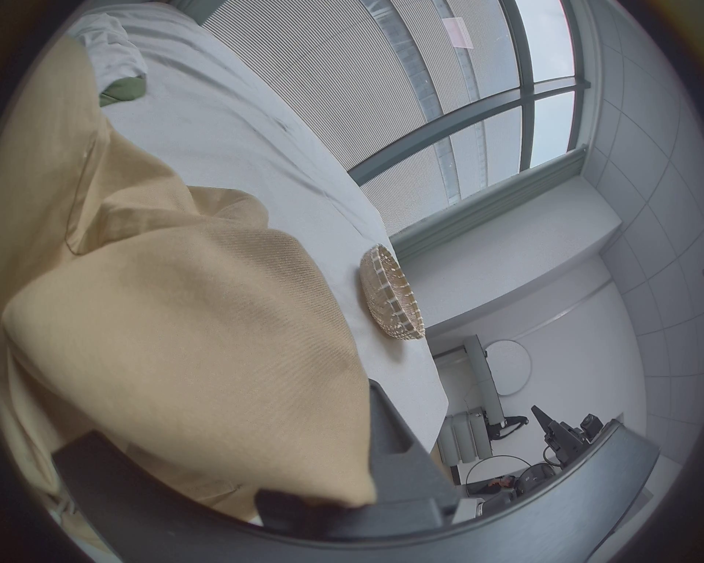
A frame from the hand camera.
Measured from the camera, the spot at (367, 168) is 1197 millimeters away.
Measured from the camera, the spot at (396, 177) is 1269 millimeters away.
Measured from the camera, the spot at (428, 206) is 1545 millimeters away.
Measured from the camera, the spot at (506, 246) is 1510 millimeters away.
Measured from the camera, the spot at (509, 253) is 1480 millimeters away.
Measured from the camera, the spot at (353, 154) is 1172 millimeters away.
